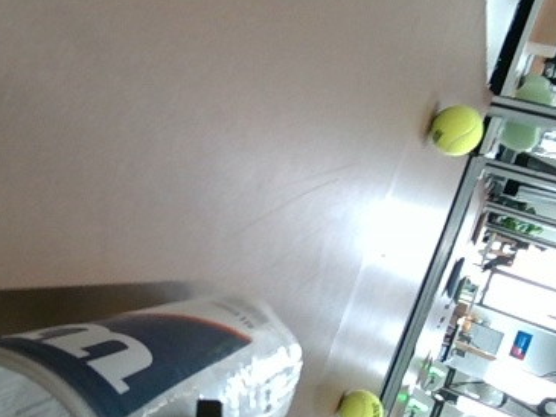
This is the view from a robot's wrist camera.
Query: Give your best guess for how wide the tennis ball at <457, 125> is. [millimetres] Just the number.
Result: 65
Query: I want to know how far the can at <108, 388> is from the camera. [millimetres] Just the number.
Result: 133
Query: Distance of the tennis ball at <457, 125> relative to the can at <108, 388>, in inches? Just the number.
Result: 29.1
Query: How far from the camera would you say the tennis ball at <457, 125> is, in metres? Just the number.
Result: 0.761
